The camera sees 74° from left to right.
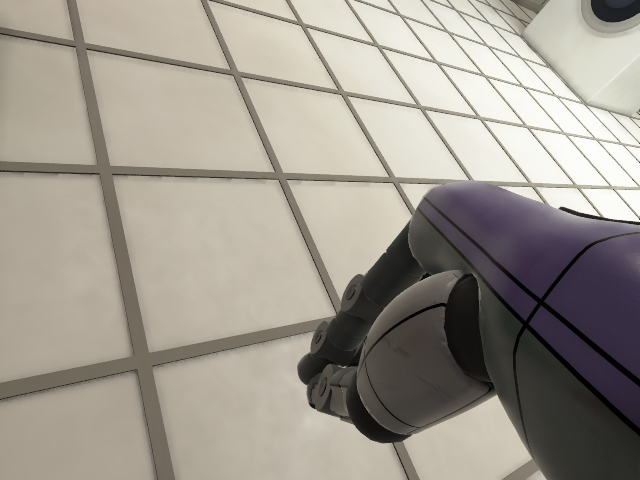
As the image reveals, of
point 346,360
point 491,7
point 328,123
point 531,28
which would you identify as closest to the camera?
point 346,360

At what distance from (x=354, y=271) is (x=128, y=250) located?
366 mm

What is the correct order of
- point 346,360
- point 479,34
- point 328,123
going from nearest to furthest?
point 346,360, point 328,123, point 479,34

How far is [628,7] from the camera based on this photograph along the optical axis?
6.903 feet

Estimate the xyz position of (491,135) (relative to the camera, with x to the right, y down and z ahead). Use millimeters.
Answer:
(570, -347, 1418)

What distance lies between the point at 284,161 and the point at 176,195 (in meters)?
0.246

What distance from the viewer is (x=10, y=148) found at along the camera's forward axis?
0.584 meters

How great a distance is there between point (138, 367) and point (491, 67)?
1.930 meters

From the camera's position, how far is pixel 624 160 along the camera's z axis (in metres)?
1.997

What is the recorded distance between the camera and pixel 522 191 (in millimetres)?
1270

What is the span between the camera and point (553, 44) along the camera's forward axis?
2.413 meters

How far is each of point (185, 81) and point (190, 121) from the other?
0.387 feet

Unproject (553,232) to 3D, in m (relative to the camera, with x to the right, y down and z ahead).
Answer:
(0.041, -0.001, 0.075)

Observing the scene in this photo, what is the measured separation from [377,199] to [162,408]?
590mm

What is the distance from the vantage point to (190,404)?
0.497 meters

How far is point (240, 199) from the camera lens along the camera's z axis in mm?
726

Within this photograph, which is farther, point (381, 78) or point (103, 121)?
point (381, 78)

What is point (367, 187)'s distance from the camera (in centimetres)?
91.7

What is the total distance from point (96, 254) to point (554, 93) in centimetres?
226.1

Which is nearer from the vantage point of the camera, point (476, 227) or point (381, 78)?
point (476, 227)

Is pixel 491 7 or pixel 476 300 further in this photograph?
pixel 491 7

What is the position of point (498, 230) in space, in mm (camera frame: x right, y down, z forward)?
(37, -2, 88)

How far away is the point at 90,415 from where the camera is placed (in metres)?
0.446
